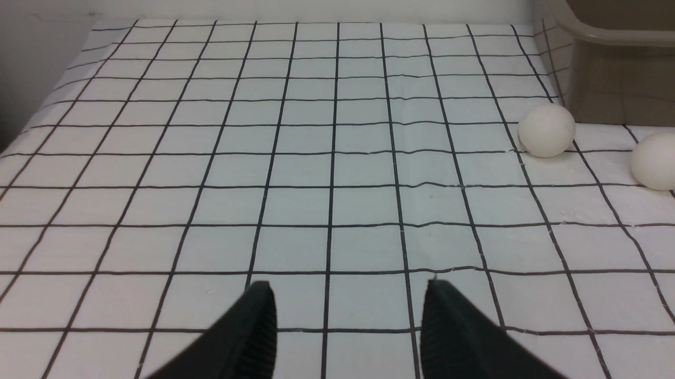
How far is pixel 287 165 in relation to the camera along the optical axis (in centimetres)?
37.1

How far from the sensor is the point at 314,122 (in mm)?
416

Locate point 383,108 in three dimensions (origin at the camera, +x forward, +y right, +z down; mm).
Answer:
(429, 40, -79)

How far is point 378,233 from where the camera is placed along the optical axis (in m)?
0.316

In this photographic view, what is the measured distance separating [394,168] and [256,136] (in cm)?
12.1

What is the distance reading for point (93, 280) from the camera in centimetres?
29.0

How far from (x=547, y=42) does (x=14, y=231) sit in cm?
46.8

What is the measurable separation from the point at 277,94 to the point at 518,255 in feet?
0.866

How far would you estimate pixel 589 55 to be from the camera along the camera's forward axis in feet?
1.134

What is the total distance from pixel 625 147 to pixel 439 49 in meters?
0.215

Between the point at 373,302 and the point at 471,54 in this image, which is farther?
the point at 471,54

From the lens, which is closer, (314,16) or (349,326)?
(349,326)

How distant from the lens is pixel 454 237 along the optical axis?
0.313m

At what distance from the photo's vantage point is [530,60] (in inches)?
19.29

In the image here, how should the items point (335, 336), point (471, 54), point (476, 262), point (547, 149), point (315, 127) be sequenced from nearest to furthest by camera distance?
point (335, 336), point (476, 262), point (547, 149), point (315, 127), point (471, 54)

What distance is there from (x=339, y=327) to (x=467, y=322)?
0.590 ft

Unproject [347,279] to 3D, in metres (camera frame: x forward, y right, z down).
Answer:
(0.288, 0.005, 0.051)

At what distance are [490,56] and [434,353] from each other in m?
0.453

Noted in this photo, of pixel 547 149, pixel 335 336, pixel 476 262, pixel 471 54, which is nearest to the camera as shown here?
pixel 335 336

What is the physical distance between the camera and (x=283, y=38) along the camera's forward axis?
53.7 cm

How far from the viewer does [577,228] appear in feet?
1.038

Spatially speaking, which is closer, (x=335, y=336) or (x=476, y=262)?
(x=335, y=336)

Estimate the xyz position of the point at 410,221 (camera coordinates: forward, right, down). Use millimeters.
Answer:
(324, 48, 17)
